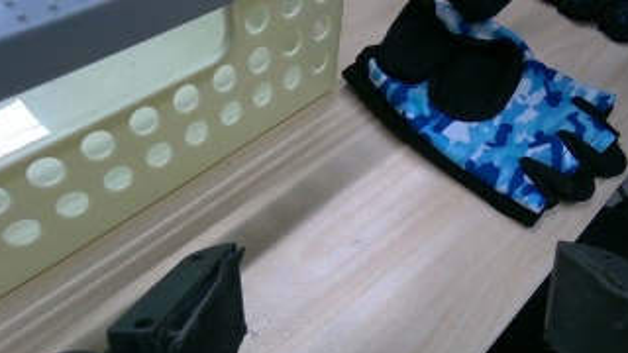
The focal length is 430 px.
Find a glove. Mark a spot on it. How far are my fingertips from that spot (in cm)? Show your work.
Where the fingertips would meet: at (399, 263), depth ≈ 11.4 cm
Glove: at (503, 122), depth ≈ 18.2 cm
Forward = object depth − fingertip depth = 18.2 − 11.4 = 6.8 cm
Right of the fingertips ≈ 5.1 cm
Down from the fingertips ≈ -5.6 cm
Distance = √(forward² + right² + down²) = √(6.8² + 5.1² + (-5.6)²) = 10.2 cm
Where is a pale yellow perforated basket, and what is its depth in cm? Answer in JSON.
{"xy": [112, 132], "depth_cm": 12.3}
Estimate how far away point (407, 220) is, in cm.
16.4
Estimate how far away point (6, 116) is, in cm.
17.1
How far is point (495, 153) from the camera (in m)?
0.17
